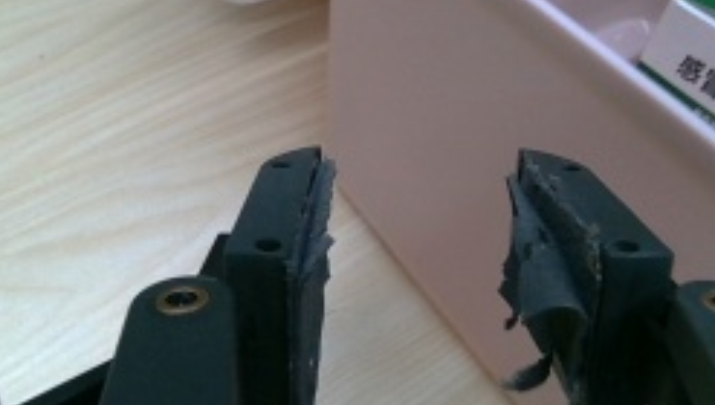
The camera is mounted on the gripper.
With the spot at column 560, row 360 as zero, what's the depth of the spot at column 510, row 140? Answer in a sentence.
In this image, the spot at column 510, row 140 is behind the spot at column 560, row 360 by roughly 0.052 metres.
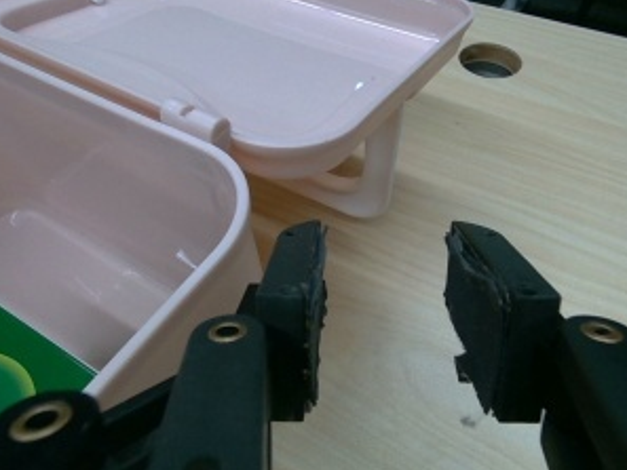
With the spot at column 148, row 154 as zero, what's the depth of the spot at column 269, row 3? Answer in a sentence.
In this image, the spot at column 269, row 3 is behind the spot at column 148, row 154 by roughly 0.116 metres.
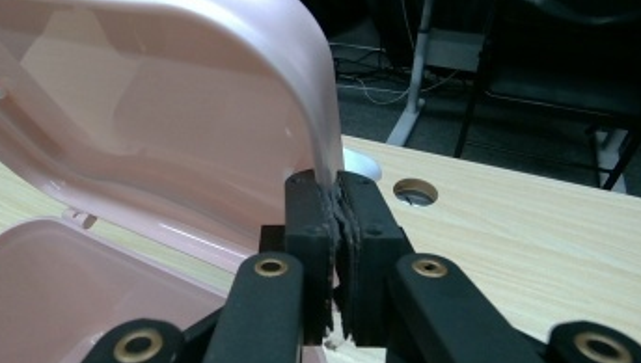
With the spot at column 602, row 207 as zero, what's the depth of the spot at column 341, row 28? Answer in a sentence.
In this image, the spot at column 341, row 28 is behind the spot at column 602, row 207 by roughly 1.722 metres.
